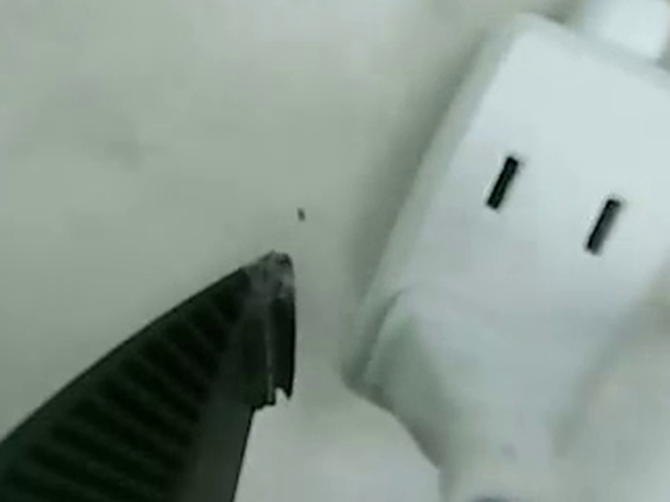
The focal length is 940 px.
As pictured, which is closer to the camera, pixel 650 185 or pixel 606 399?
pixel 650 185

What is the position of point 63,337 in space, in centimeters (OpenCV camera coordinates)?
(-4.4, 1.4, 15.3)

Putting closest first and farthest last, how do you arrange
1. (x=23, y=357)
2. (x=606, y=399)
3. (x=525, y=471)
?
1. (x=525, y=471)
2. (x=606, y=399)
3. (x=23, y=357)

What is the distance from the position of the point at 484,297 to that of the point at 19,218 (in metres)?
0.077

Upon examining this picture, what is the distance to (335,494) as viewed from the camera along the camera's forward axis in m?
0.148

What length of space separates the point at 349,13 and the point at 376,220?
3.0 cm

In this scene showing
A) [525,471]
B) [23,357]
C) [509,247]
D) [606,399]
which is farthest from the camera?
[23,357]

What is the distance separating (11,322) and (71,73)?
4.2 centimetres

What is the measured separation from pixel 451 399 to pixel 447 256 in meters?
0.020

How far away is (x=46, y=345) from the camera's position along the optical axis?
15.4 cm

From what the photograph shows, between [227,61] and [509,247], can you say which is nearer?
[509,247]

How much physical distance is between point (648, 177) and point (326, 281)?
49 mm

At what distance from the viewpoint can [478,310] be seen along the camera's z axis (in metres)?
0.115

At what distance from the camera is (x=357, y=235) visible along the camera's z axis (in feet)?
0.450

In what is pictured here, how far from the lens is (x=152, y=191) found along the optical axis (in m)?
0.143

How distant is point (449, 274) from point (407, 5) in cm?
3.9

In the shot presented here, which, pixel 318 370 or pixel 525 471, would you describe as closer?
pixel 525 471

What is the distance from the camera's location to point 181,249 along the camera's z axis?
0.145 metres

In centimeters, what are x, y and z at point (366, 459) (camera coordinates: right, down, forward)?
(0.5, 3.1, 14.5)

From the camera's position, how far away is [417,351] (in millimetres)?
111

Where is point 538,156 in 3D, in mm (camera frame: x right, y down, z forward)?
(24, -11, 112)

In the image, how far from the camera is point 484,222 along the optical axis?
0.114 metres

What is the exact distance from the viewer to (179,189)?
5.60 inches
